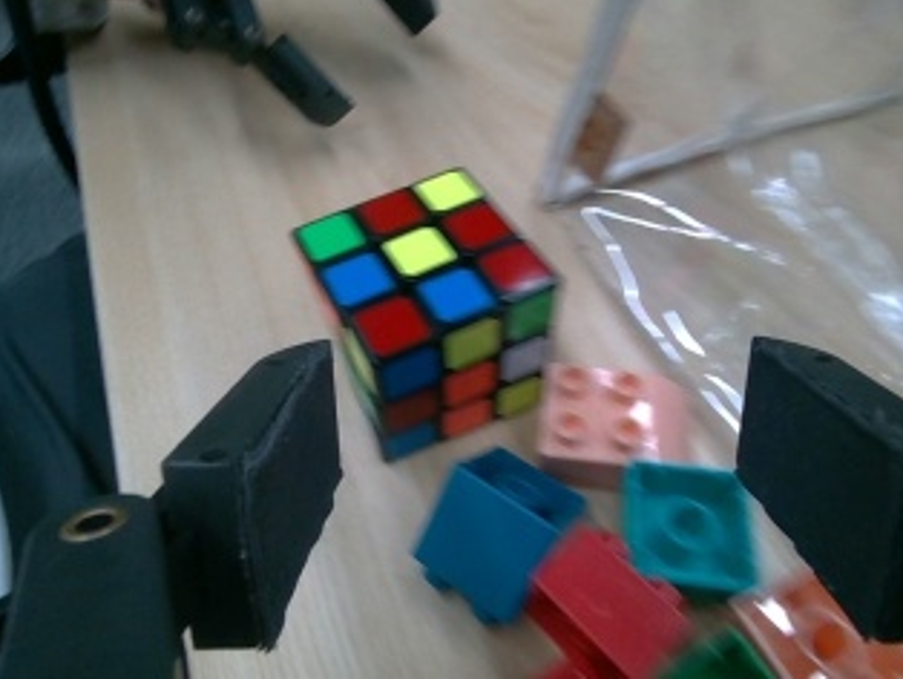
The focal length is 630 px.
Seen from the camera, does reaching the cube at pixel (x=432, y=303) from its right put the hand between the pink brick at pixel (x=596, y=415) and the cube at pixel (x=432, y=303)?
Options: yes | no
yes
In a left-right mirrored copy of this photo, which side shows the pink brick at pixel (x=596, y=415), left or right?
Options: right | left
left
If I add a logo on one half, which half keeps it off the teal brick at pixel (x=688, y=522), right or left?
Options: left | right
left
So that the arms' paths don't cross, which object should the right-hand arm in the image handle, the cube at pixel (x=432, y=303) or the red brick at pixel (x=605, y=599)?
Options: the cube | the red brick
the red brick
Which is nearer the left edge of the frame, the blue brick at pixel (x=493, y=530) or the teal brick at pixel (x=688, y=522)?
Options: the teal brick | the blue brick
the blue brick
